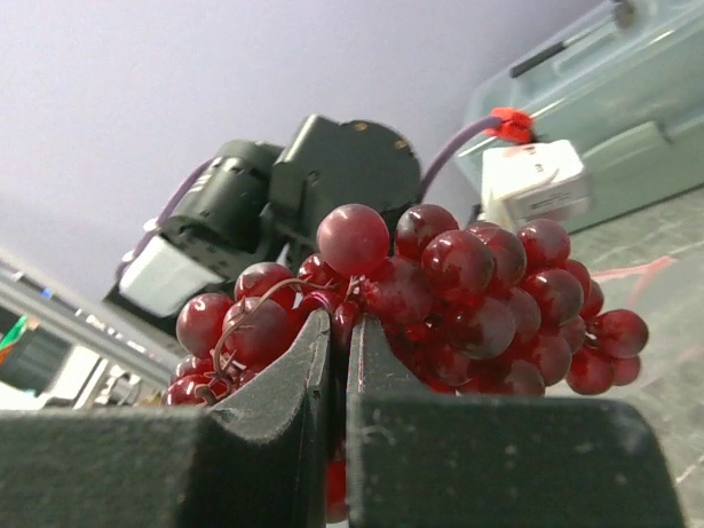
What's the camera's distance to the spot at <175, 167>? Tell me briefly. Somewhere near 78.3cm.
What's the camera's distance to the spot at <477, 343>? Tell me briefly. Somewhere near 14.2cm.
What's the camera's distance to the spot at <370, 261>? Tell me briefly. Somewhere near 13.9cm.
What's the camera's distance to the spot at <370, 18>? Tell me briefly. Somewhere near 74.0cm.
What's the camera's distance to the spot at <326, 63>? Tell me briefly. Somewhere near 75.3cm.
